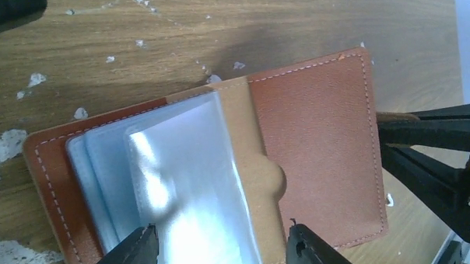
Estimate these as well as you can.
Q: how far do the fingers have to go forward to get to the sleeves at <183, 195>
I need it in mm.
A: 22
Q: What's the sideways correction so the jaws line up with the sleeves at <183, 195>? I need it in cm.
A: left: 1.4
